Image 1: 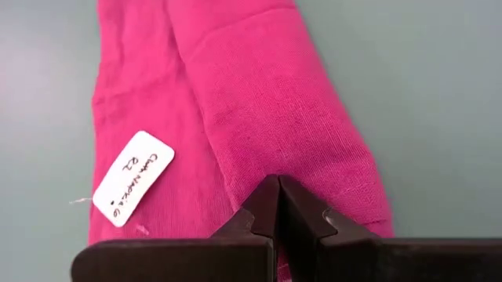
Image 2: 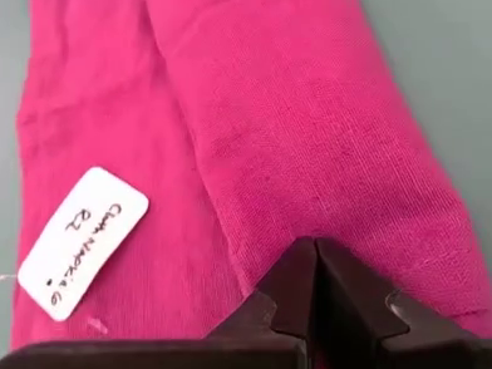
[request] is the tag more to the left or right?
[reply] left
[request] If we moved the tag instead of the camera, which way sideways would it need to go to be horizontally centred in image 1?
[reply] right
